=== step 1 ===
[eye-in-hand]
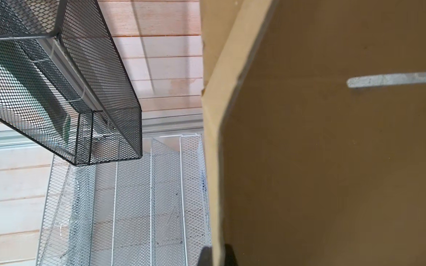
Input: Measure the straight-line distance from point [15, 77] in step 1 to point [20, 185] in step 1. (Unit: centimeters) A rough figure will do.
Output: Roughly 44 centimeters.
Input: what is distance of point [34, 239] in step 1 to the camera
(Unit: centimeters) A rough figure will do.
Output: Roughly 57 centimeters.
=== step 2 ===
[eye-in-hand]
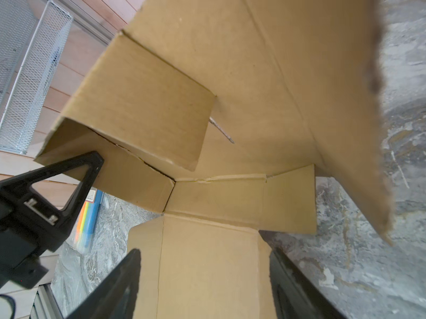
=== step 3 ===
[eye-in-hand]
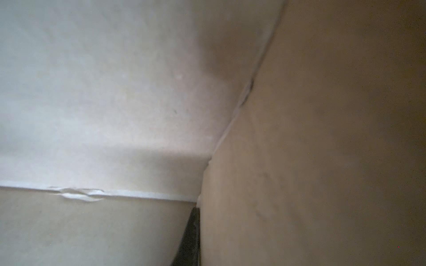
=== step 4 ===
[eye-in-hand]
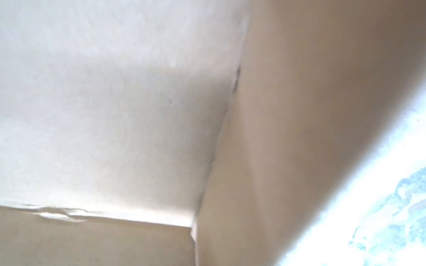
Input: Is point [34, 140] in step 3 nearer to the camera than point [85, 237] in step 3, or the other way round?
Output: Point [34, 140] in step 3.
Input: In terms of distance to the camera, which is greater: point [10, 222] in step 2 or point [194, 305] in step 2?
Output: Point [194, 305] in step 2.
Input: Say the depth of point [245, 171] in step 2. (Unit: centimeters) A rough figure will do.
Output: Roughly 18 centimeters.
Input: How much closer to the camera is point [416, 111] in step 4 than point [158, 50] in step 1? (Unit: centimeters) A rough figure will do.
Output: 31 centimeters.
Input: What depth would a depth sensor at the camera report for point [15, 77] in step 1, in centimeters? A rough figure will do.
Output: Roughly 28 centimeters.
